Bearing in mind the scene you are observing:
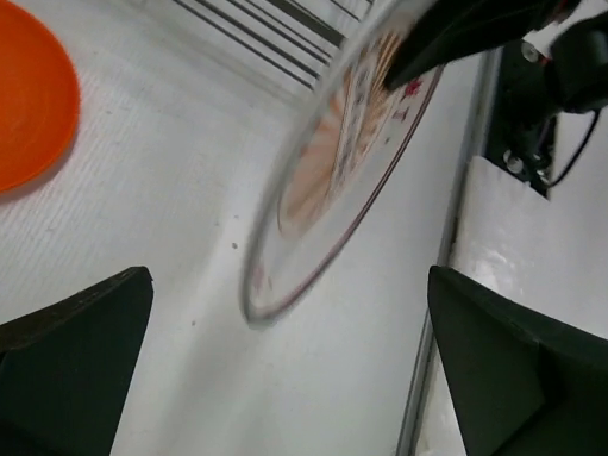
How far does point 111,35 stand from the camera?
0.371 m

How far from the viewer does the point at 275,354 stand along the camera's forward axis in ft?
1.256

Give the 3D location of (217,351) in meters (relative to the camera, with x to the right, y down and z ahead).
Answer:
(-0.067, 0.096, 0.361)

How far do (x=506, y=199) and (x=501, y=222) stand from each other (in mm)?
31

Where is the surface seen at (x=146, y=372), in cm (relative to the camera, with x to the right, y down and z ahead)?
(-11.4, 10.4, 33.6)

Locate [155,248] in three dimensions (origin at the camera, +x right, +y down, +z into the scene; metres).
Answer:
(-0.113, 0.015, 0.355)

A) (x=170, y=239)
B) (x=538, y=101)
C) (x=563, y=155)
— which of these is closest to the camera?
(x=170, y=239)

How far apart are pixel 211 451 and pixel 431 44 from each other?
0.311 metres

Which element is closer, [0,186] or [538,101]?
[0,186]

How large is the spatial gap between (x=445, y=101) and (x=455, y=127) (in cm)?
3.2

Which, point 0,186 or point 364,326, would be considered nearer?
point 0,186

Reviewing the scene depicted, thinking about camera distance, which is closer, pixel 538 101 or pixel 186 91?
pixel 186 91

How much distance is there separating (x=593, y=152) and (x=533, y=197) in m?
0.161

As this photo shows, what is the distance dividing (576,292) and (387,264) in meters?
0.285

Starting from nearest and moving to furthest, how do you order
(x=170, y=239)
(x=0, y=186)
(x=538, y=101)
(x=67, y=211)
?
(x=0, y=186)
(x=67, y=211)
(x=170, y=239)
(x=538, y=101)

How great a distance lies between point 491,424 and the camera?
0.331ft

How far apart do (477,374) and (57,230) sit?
30.8cm

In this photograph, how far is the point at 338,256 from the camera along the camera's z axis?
0.426 m

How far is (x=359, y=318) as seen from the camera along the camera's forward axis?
426mm

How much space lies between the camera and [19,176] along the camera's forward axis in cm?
31.2

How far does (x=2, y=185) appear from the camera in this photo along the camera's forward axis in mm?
306

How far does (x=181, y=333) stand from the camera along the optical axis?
1.155ft

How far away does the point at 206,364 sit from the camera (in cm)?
35.6
